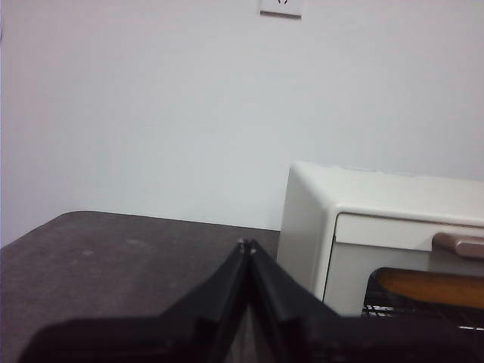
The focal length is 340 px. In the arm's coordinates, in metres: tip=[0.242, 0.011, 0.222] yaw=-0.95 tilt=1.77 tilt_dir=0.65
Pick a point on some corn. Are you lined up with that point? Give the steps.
Corn: at (432, 287)
Where the gripper would land if it went straight down: below the picture
Offset right in the picture ≈ 0.183 m
Offset up in the picture ≈ 0.185 m
Picture right, in the arm's axes = (cos(yaw), sin(yaw)) = (cos(-0.95), sin(-0.95)) = (0.582, -0.813)
Picture up, in the arm's axes = (-sin(yaw), cos(yaw)) = (0.813, 0.582)
Move = offset right × picture right + offset up × picture up = 0.183 × (0.582, -0.813) + 0.185 × (0.813, 0.582) = (0.257, -0.041) m
Target = tip + move = (0.242, 0.011) + (0.257, -0.041) = (0.499, -0.030) m
Distance to move = √(0.257² + (-0.041)²) = 0.260 m
Lined up (within 0.02 m)? 0.260 ≥ 0.02, so no
